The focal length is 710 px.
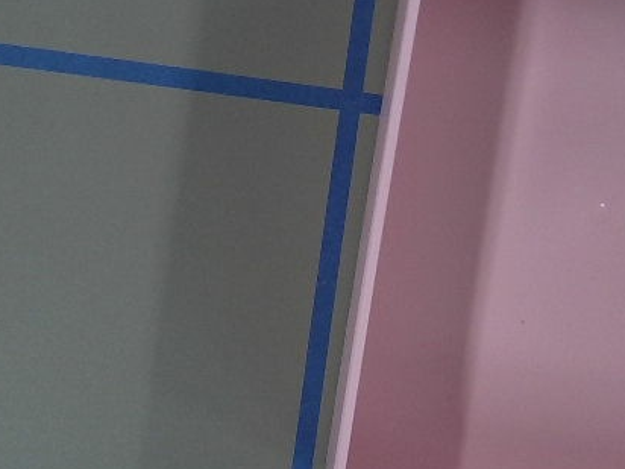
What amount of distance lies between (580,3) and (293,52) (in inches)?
5.50

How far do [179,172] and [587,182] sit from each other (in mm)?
199

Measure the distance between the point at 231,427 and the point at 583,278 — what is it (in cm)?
18.8

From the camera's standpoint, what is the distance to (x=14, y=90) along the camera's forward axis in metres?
0.334

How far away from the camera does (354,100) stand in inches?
13.43

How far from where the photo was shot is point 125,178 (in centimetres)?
34.0

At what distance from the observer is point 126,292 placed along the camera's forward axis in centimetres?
34.4

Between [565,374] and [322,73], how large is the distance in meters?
0.190

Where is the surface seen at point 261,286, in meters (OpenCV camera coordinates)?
(-0.025, 0.025, 0.347)

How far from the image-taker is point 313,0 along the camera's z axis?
0.337 m

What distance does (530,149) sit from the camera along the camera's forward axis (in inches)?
13.54

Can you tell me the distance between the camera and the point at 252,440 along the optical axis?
13.88 inches

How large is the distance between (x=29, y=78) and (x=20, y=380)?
0.483 ft

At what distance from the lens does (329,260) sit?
0.347 metres

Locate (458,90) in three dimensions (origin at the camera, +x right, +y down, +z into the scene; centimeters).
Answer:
(7.1, -7.0, 34.0)

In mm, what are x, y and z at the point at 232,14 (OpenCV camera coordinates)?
(-38, -106, 336)

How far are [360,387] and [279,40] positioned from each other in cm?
17.4

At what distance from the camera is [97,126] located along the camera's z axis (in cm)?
33.7
